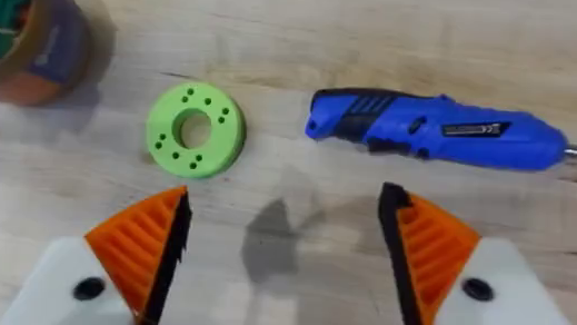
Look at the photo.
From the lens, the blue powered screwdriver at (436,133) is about 0.315 meters away.
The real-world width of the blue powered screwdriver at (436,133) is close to 0.049 meters.
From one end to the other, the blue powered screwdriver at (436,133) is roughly 0.197 meters.
